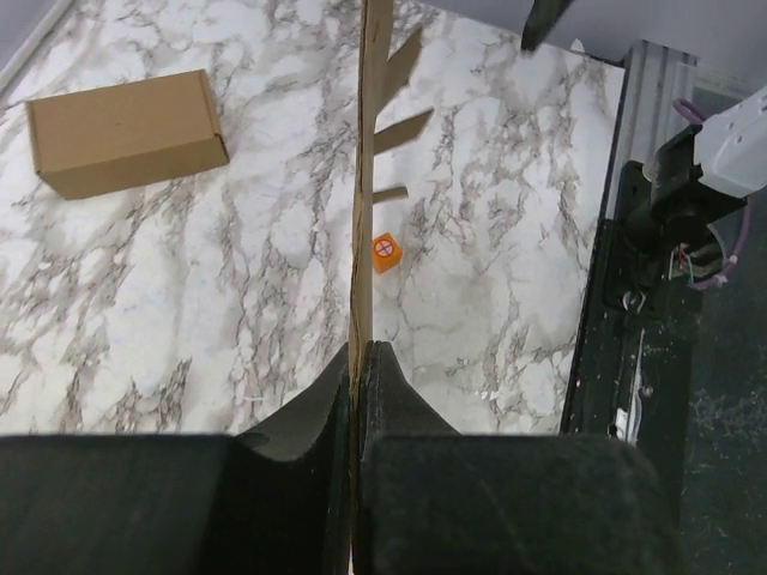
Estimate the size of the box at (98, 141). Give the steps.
Actual span ≈ 18.4 cm
Edges: (33, 153), (218, 120)
Span in pixels = √((218 - 33)² + (153 - 120)²) = 188 px
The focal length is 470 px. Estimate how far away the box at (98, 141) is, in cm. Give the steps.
Distance = focal length × actual span / span in pixels = 470 × 18.4 / 188 = 46.0 cm
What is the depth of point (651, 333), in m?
0.518
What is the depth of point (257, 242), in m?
0.512
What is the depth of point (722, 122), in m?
0.398
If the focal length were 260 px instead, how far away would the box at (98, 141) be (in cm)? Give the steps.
Distance = focal length × actual span / span in pixels = 260 × 18.4 / 188 = 25.4 cm
